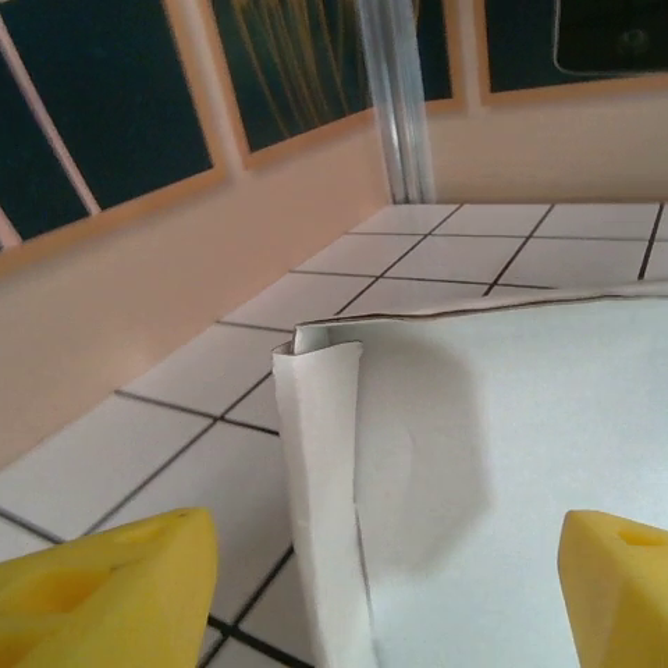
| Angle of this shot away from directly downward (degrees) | 63° |
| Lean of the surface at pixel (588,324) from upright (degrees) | 4° |
